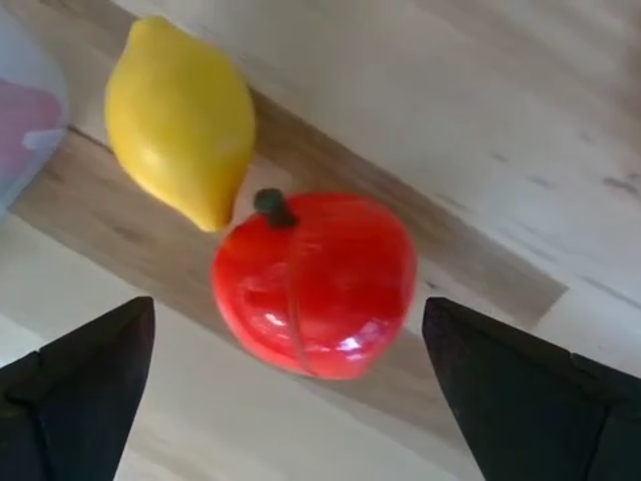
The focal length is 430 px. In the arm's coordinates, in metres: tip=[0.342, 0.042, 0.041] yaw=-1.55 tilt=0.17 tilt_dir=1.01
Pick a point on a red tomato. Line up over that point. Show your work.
Red tomato: pixel (313, 283)
Spot straight below the gripper: (300, 313)
Gap right in the image ≈ 0.003 m
Gap up in the image ≈ 0.008 m
Image right, in the arm's axes = (cos(yaw), sin(yaw)) = (cos(-1.55), sin(-1.55)) = (0.021, -1.000)
Image up, in the arm's axes = (-sin(yaw), cos(yaw)) = (1.000, 0.021)
Move = gap right × image right + gap up × image up = 0.003 × (0.021, -1.000) + 0.008 × (1.000, 0.021) = (0.008, -0.003) m
New position = tip + move = (0.342, 0.042) + (0.008, -0.003) = (0.350, 0.039) m
Length of the move = √(0.008² + (-0.003)²) = 0.009 m
Lined up to begin with (within 0.02 m)? 0.009 < 0.02, so yes
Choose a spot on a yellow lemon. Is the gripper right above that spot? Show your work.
Yellow lemon: pixel (182, 120)
Spot straight below the gripper: (300, 313)
Gap right in the image ≈ -0.033 m
Gap up in the image ≈ 0.049 m
Image right, in the arm's axes = (cos(yaw), sin(yaw)) = (cos(-1.55), sin(-1.55)) = (0.021, -1.000)
Image up, in the arm's axes = (-sin(yaw), cos(yaw)) = (1.000, 0.021)
Move = gap right × image right + gap up × image up = -0.033 × (0.021, -1.000) + 0.049 × (1.000, 0.021) = (0.048, 0.034) m
New position = tip + move = (0.342, 0.042) + (0.048, 0.034) = (0.390, 0.076) m
Length of the move = √(0.048² + 0.034²) = 0.059 m
Lined up (within 0.02 m)? 0.059 ≥ 0.02, so no
